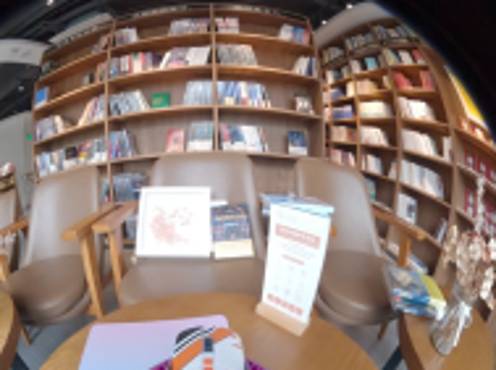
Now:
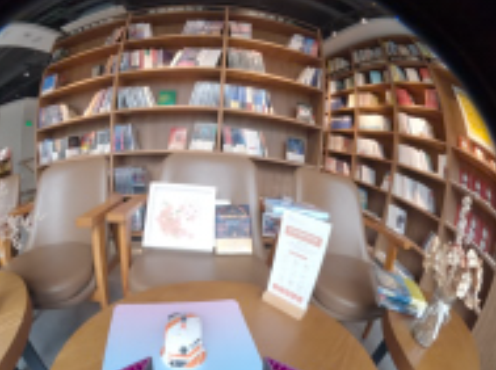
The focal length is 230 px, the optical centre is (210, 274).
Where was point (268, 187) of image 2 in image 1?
[273, 184]
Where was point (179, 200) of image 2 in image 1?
[172, 204]
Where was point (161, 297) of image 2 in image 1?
[141, 315]
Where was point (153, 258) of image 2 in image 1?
[147, 267]
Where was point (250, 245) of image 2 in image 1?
[250, 246]
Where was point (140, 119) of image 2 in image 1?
[135, 124]
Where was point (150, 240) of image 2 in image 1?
[144, 248]
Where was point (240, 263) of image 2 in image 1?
[240, 268]
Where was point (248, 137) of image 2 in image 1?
[246, 134]
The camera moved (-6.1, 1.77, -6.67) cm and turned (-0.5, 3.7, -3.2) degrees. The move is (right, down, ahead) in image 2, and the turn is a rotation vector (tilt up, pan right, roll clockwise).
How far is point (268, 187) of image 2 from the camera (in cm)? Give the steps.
In image 1: (273, 184)
Lens distortion: too large to triangulate
Depth ≈ 200.1 cm
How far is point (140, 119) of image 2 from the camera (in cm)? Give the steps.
In image 1: (135, 124)
Lens distortion: too large to triangulate
Depth ≈ 164.1 cm
